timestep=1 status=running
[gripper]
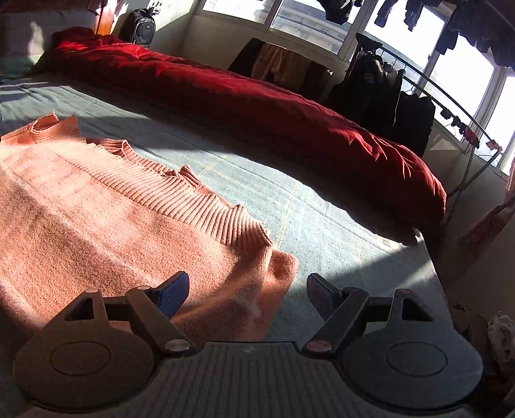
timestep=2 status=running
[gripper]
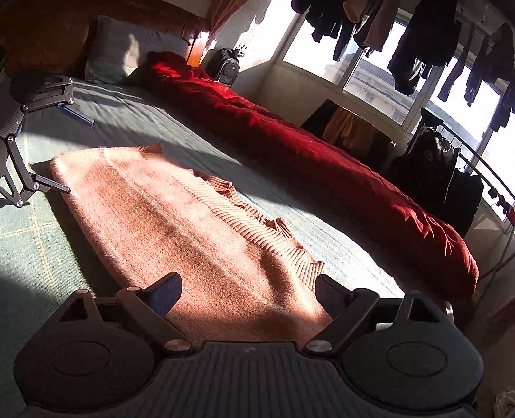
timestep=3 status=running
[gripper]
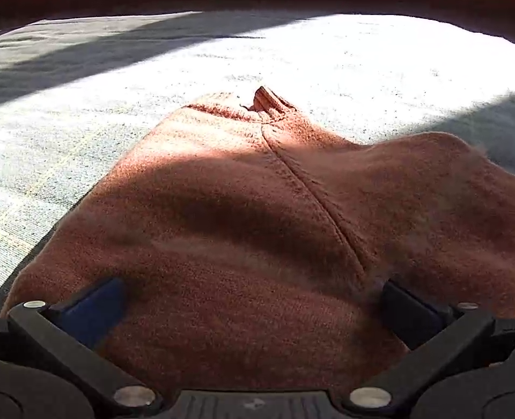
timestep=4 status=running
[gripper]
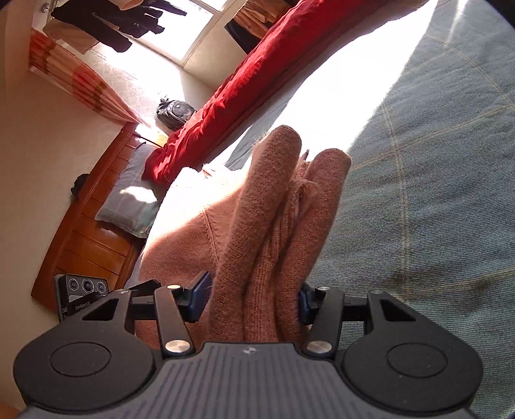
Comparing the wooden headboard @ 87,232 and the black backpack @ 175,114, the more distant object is the black backpack.
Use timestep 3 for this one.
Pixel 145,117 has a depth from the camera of 0.346 m.
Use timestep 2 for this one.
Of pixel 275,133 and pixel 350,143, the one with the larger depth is pixel 350,143.
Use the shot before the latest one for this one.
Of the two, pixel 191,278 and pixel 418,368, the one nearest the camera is pixel 418,368.
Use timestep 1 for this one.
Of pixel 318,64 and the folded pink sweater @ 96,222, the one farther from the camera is pixel 318,64.
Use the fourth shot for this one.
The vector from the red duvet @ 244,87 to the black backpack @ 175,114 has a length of 1.374 m.
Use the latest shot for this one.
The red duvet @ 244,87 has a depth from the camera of 0.728 m.
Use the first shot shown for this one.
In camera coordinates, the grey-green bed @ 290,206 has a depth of 0.418 m.
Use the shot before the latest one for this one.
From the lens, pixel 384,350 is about 0.119 m away.
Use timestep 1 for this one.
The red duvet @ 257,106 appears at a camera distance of 0.580 m.
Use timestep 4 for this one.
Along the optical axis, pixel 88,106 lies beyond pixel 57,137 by 0.195 m.
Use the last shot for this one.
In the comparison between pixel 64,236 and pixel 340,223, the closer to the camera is pixel 340,223.
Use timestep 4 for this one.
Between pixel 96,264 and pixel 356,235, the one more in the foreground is pixel 356,235.
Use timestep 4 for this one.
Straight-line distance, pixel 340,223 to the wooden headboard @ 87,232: 1.464 m.
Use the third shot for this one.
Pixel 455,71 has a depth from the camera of 0.402 m.
